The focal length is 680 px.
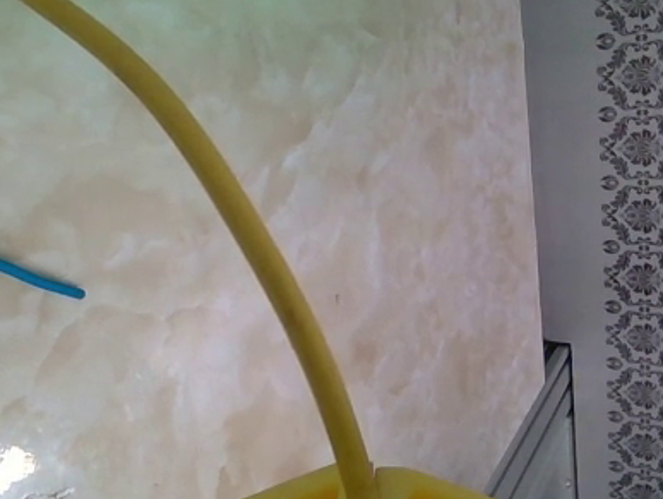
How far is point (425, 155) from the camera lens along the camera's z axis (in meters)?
0.373

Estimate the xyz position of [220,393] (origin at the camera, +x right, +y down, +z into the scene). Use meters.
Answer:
(-0.040, 0.052, 0.245)

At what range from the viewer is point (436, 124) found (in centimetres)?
38.1

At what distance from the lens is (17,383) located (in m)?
0.181

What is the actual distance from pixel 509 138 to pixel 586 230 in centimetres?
16.9

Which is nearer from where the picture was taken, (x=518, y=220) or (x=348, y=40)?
(x=348, y=40)

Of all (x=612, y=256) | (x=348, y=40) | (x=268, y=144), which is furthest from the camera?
(x=612, y=256)

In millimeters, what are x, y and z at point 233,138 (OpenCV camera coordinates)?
(-35, -40, 245)

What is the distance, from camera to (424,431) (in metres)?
0.387

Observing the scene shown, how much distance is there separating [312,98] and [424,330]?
0.519 ft

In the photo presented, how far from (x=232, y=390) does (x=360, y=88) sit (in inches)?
5.88

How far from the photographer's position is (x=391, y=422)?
0.354 meters

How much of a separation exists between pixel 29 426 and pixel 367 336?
175 millimetres

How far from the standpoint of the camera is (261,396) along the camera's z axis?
26.4 cm

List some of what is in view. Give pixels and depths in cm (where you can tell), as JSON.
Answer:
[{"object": "yellow cable", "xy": [245, 230]}, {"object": "tabletop", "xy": [348, 93], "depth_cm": 30.4}]

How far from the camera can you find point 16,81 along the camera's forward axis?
0.176 m

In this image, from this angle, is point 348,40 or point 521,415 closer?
point 348,40

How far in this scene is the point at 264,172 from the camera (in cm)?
26.0
